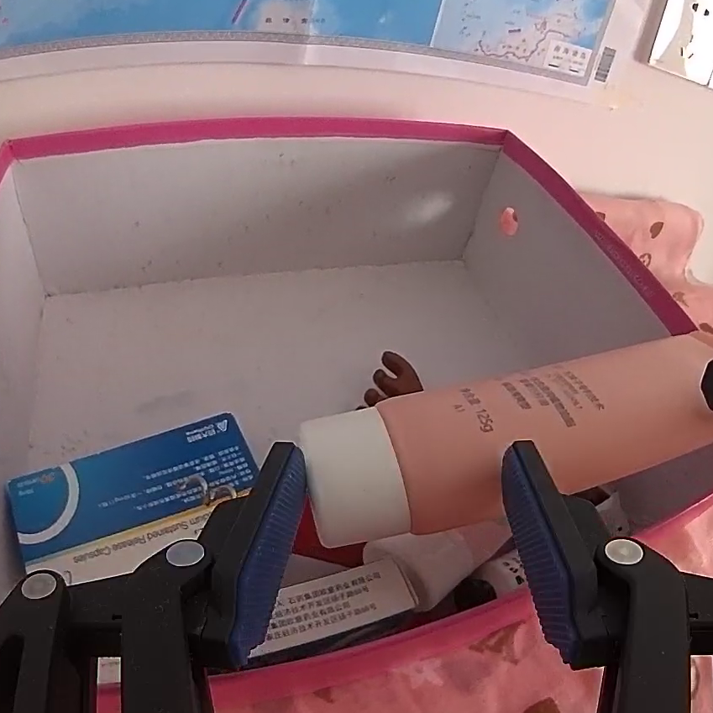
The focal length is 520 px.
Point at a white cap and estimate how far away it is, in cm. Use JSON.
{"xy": [359, 501], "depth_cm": 11.6}
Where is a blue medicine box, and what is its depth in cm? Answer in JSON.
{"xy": [93, 516], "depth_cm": 15.5}
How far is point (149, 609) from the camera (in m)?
0.06
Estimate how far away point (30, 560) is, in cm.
13.5
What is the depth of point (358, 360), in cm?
27.3
